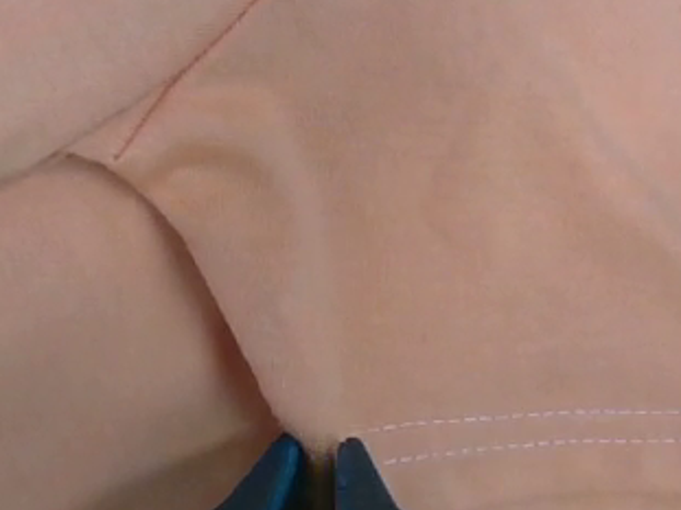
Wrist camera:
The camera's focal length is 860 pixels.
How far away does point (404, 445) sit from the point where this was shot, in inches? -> 6.1 in.
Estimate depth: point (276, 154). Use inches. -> 5.6 in.
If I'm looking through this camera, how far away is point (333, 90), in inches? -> 5.8 in.
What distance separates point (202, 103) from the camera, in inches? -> 5.4 in.
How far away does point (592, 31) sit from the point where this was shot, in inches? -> 6.5 in.
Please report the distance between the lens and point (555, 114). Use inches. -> 6.4 in.
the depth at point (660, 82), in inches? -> 6.8 in.
